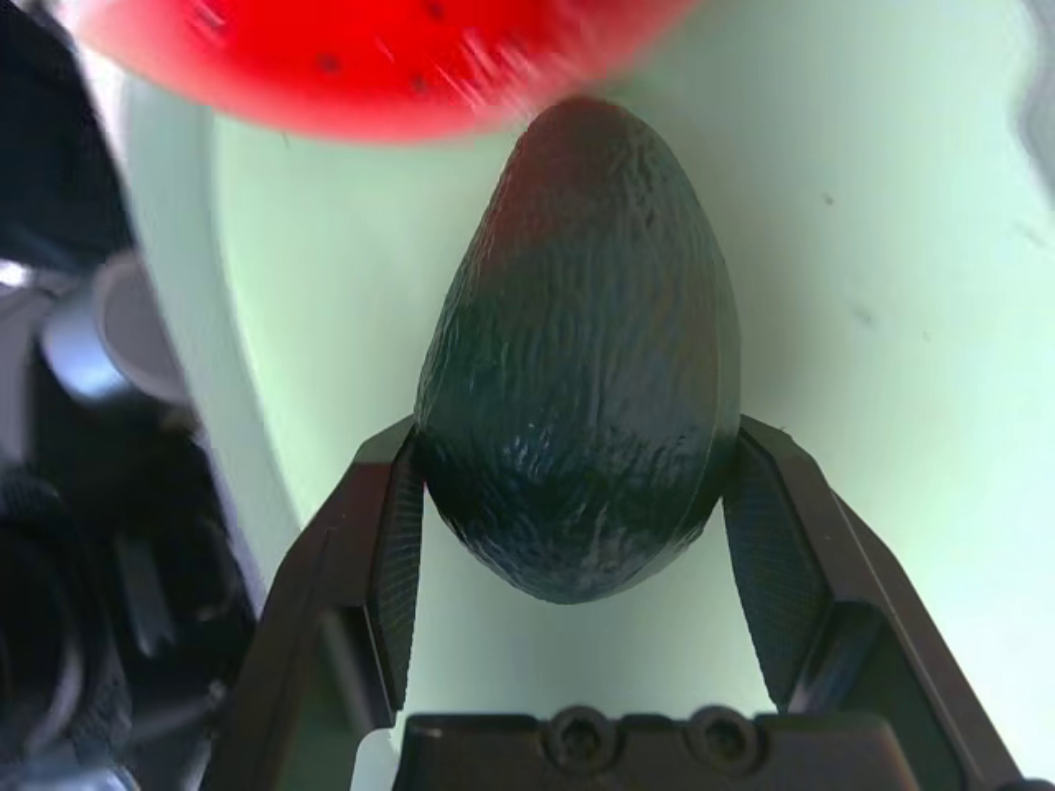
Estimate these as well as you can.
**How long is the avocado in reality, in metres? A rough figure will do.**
0.08 m.

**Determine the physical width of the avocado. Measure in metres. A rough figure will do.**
0.05 m.

